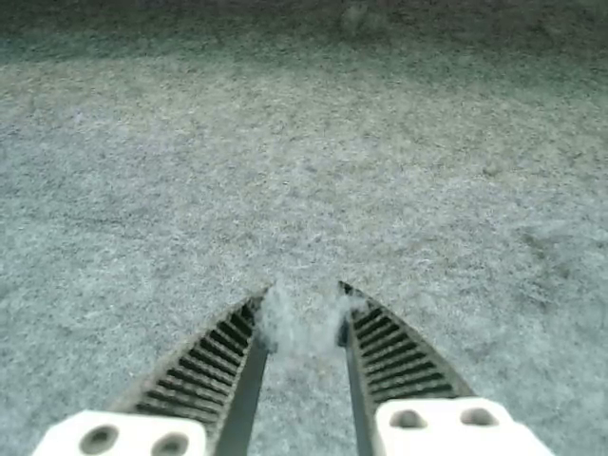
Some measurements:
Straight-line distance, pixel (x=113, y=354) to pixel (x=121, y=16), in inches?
about 11.4 inches

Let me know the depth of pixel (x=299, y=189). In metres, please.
about 0.247 metres

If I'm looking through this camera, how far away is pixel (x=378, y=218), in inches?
about 9.2 inches

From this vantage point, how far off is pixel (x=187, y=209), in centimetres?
about 23.9 centimetres

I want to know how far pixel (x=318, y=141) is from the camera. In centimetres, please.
about 27.0 centimetres

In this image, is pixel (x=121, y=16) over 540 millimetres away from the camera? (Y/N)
N

